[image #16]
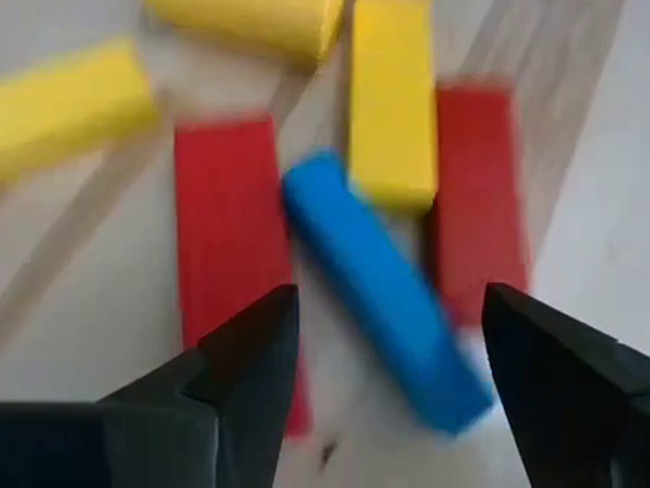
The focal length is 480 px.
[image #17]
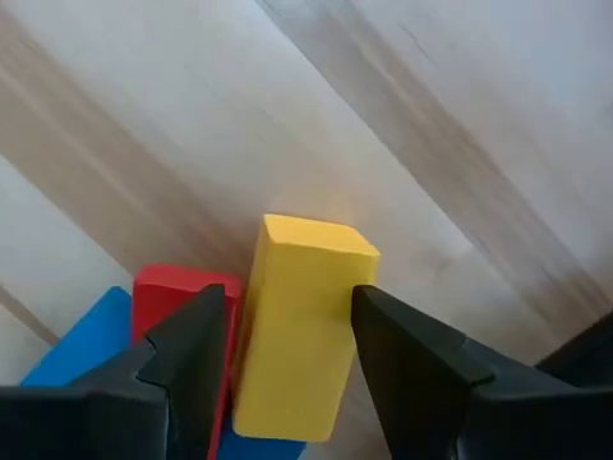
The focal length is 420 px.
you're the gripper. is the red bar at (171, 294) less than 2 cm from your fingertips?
no
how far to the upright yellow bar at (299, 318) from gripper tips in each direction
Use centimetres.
To get to the upright yellow bar at (299, 318): 0.2 cm to the right, 0.2 cm down and 0.4 cm back.
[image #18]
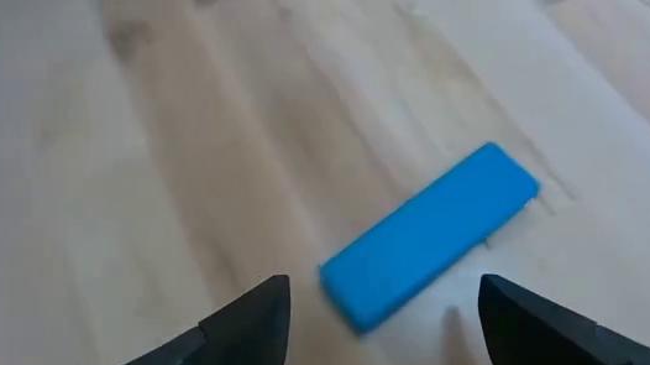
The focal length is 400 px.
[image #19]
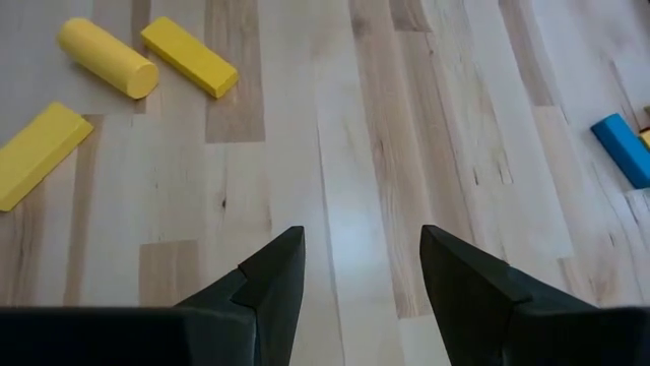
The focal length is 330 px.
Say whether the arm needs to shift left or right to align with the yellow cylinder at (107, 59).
The answer is left.
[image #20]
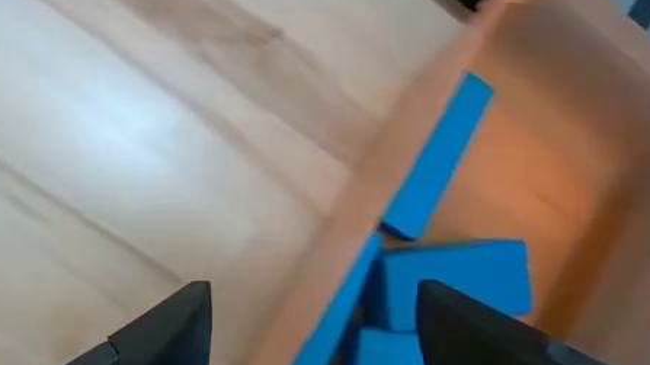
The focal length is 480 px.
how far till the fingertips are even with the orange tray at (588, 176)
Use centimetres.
Close to 12.8 cm.
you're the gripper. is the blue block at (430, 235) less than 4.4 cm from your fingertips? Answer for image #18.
yes
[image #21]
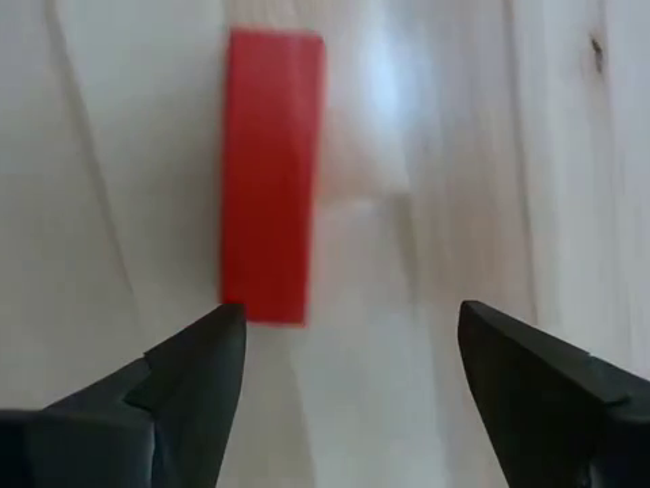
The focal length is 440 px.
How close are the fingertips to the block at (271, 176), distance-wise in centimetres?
The fingertips are 4.1 cm from the block at (271, 176).
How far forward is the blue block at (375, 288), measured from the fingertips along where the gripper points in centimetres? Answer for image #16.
About 1.0 cm along the axis.
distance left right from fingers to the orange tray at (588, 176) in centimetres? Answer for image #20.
That's 14.7 cm to the right.
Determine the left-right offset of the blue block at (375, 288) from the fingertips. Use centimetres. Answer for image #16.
It's 0.3 cm to the left.
